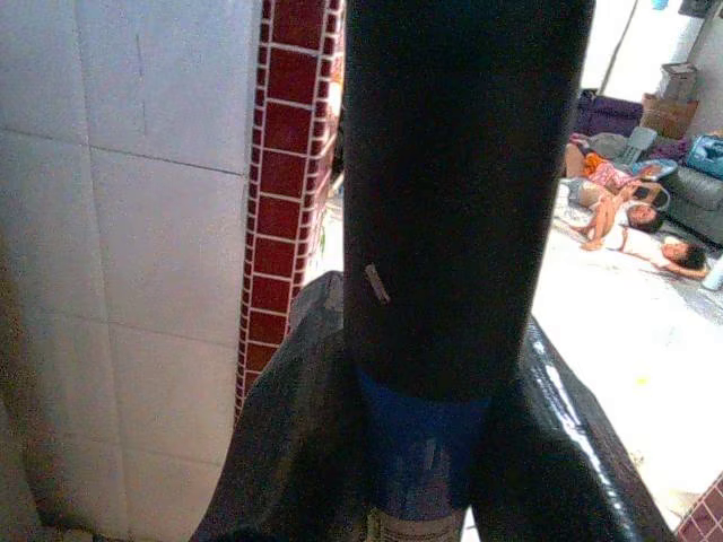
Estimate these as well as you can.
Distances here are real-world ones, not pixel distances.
- From pixel (44, 26), how far is pixel (133, 145)?
- Just about 11.8 cm.
- Determine whether pixel (144, 102) is located at a distance greater than 30 cm from the camera. (yes/no)
- Yes.
- Can you tell if pixel (133, 145) is more than 80 cm away from the camera? (yes/no)
- No.
- How far into the scene is pixel (123, 363), counting from the camera?
- 60.1 cm from the camera.
